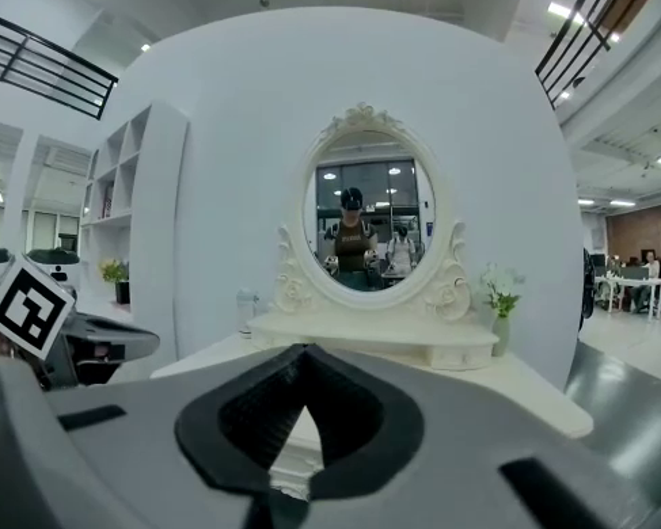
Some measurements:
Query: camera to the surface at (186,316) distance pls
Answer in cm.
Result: 89.7 cm
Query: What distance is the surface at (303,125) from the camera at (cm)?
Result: 71.0 cm
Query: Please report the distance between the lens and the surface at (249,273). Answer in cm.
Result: 79.3 cm
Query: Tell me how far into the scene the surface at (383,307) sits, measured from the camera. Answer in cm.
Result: 64.9 cm
